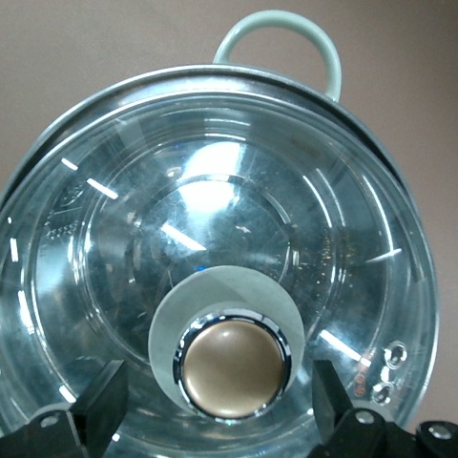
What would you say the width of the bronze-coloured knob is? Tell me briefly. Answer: 3.9 cm wide.
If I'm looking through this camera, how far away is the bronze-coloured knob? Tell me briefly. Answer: Close to 13.4 cm.
